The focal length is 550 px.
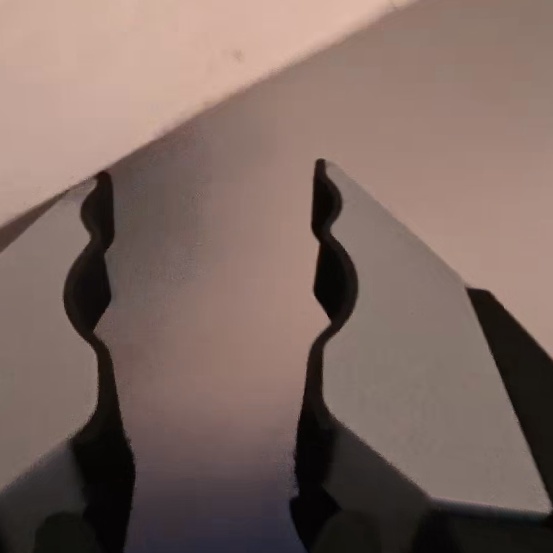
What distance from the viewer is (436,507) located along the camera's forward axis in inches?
2.66

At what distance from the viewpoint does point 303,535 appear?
22.8cm

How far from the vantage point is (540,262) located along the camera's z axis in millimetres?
216

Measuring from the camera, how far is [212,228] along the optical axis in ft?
0.586

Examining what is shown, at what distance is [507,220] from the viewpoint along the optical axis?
20.6 centimetres

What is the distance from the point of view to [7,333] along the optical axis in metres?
0.082

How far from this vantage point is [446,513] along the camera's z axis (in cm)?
6.7

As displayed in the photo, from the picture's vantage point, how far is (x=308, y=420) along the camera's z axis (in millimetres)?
79

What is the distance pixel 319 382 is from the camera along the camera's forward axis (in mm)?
80
